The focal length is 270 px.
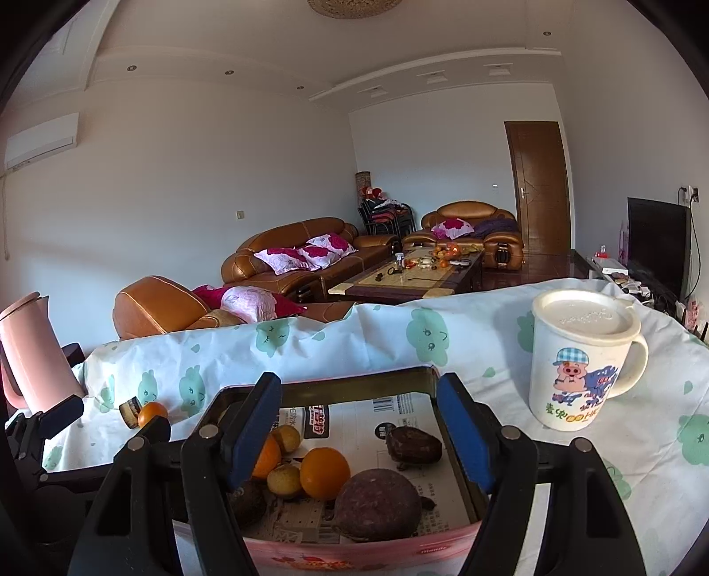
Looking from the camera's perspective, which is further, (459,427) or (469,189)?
(469,189)

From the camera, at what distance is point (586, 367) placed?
0.434ft

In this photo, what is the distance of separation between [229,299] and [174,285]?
310 mm

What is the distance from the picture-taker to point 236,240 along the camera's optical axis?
8.636 feet

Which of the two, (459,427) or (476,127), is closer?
(459,427)

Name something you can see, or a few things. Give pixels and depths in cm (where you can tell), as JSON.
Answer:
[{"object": "white lidded mug", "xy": [581, 359], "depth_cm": 13.4}, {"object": "tin", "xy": [336, 385], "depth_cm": 23.1}, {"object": "dark screen", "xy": [658, 243]}]

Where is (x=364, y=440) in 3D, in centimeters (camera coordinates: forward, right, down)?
(20.7, 0.5, 11.2)

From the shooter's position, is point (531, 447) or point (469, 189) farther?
point (469, 189)

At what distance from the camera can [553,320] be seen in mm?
157

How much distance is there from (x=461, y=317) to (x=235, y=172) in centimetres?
303.2

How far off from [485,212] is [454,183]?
0.779 m

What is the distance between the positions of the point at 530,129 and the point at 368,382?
4541mm

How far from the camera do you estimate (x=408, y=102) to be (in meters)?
3.506

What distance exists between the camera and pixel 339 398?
23.8 centimetres

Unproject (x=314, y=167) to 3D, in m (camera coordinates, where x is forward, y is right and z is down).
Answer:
(3.545, -0.617, -1.997)

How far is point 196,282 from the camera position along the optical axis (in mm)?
2282

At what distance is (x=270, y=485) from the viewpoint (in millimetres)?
150

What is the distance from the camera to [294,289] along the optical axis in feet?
6.843
